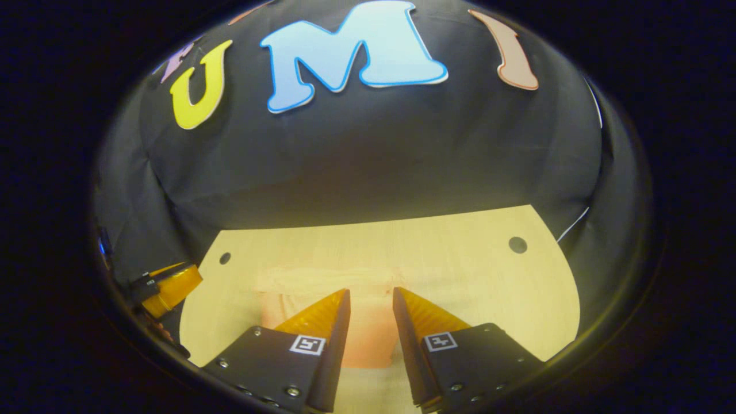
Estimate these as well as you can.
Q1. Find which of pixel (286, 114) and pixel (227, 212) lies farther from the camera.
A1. pixel (227, 212)

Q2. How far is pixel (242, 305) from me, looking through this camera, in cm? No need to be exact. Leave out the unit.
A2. 31

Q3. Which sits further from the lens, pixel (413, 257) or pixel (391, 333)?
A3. pixel (413, 257)

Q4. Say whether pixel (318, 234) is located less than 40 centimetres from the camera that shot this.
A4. no

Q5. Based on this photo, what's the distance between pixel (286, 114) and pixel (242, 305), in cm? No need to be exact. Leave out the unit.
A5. 50

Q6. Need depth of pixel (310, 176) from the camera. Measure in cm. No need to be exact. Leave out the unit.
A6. 41

